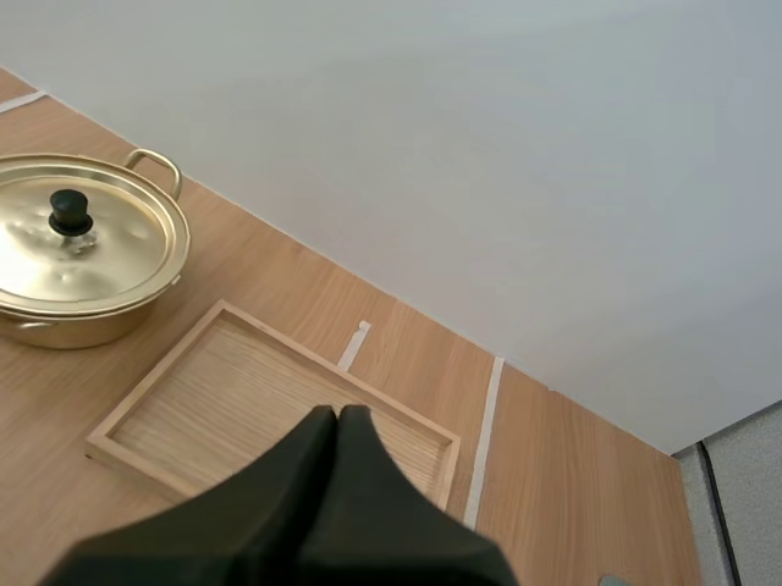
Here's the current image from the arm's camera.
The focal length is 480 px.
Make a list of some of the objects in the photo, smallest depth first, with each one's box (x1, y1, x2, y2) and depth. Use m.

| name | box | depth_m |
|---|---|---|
| gold metal pot | [0, 149, 191, 348] | 0.349 |
| wooden tray | [87, 302, 459, 509] | 0.401 |

